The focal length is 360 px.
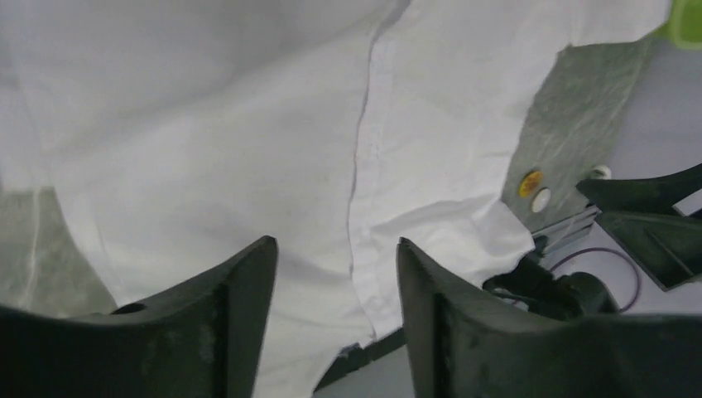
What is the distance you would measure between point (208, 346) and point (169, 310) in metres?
0.01

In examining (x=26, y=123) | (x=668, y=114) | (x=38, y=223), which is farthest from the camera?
(x=668, y=114)

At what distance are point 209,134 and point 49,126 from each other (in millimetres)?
83

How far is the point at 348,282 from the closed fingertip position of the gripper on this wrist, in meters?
0.24

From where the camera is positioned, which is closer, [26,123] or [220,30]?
[26,123]

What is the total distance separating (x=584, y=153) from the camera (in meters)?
0.57

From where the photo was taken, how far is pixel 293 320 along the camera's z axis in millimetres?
360

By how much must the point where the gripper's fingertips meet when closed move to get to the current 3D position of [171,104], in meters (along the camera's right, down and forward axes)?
(-0.103, -0.076, 0.068)

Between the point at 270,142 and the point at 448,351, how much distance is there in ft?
0.73

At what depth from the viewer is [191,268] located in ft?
0.88

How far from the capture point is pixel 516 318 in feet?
0.22

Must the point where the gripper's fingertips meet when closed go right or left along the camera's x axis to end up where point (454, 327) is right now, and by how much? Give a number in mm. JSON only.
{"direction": "right", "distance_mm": 25}

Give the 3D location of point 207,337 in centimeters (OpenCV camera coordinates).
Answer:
(-3.0, 2.8, 7.5)

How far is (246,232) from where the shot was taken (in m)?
0.29

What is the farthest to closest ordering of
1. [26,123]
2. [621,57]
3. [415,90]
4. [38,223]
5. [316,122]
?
[621,57] → [415,90] → [316,122] → [38,223] → [26,123]

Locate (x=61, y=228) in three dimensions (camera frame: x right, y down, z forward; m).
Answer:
(-0.178, 0.017, 0.218)

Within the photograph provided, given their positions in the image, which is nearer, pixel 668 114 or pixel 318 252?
pixel 318 252

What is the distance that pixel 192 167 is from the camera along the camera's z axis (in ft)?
0.79

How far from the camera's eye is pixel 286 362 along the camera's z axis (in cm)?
37.4

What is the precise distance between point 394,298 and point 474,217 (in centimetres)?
14.3

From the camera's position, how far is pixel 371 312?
396 millimetres

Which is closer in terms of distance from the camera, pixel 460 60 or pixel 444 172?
pixel 460 60

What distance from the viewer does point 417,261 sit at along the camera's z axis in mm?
111

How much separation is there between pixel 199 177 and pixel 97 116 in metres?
0.07

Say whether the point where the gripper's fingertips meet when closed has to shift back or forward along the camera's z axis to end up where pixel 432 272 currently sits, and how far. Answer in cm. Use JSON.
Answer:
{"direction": "back", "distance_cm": 4.6}

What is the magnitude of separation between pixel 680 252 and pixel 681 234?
0.050ft

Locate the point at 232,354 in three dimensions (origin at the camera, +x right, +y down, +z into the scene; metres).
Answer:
(-0.030, 0.039, 0.090)
